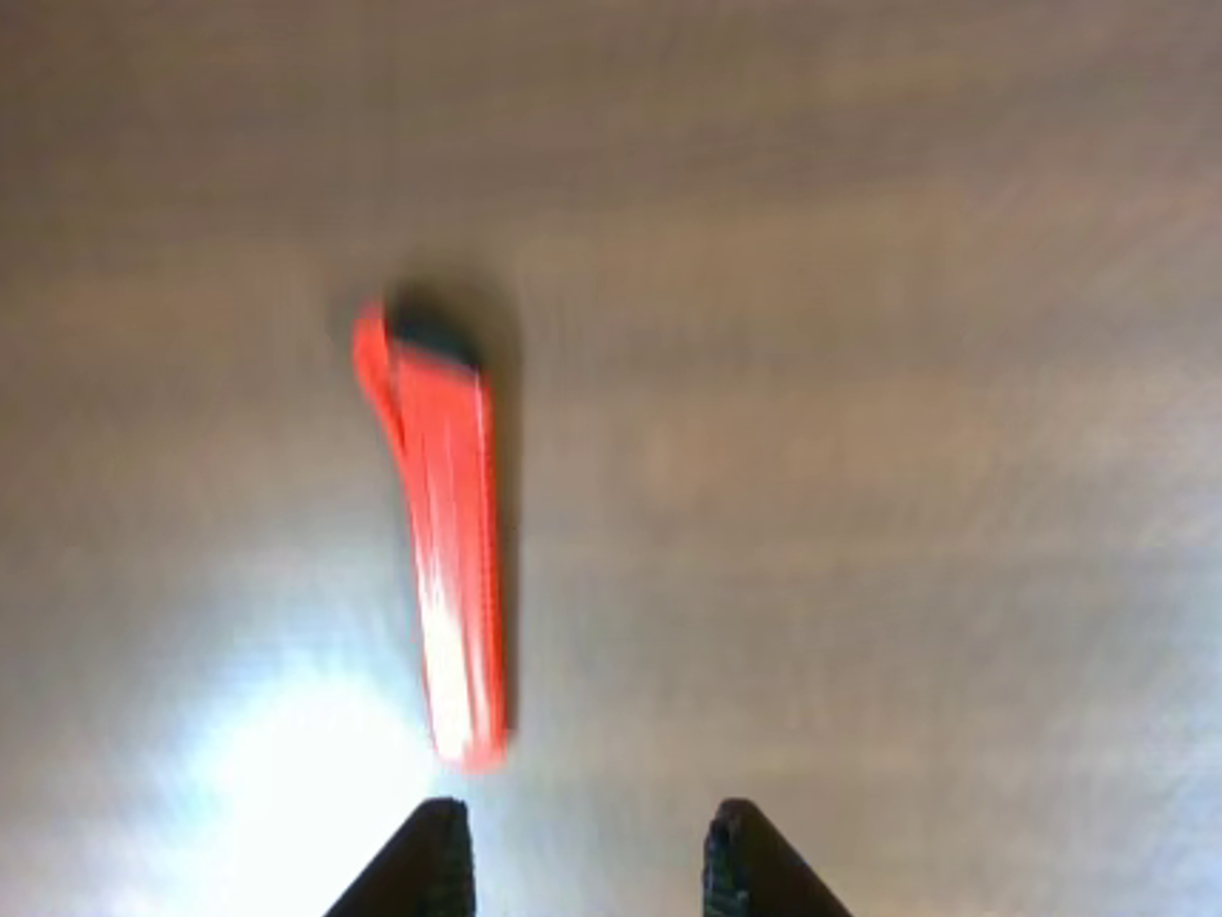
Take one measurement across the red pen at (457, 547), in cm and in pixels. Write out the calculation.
Actual size ~ 14.7 cm
Opposite edges: (408, 309), (501, 761)
Apparent size = sqrt((501 - 408)**2 + (761 - 309)**2) = 461 px
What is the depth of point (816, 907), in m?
0.069
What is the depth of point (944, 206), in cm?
22.5
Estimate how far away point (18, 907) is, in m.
0.382
